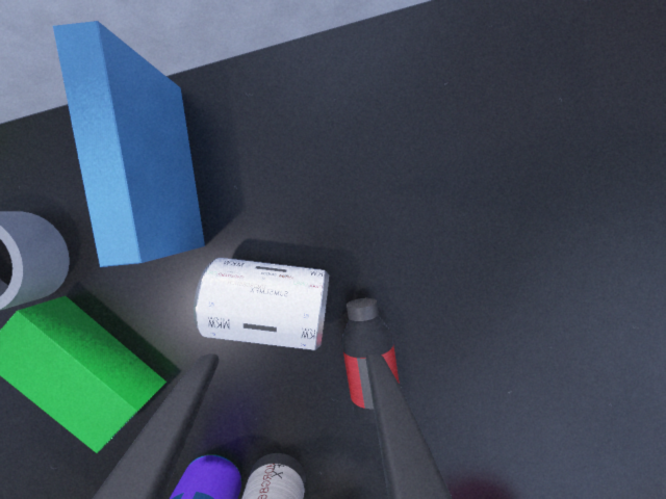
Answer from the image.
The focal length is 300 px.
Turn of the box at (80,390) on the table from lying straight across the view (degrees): 44
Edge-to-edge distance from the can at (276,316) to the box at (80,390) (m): 0.098
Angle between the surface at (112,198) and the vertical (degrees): 90
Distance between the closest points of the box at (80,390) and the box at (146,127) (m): 0.122
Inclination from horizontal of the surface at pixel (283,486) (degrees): 90
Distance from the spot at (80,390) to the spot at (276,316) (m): 0.207
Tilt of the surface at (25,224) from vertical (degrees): 0
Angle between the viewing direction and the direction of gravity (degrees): 7
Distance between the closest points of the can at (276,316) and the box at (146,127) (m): 0.024
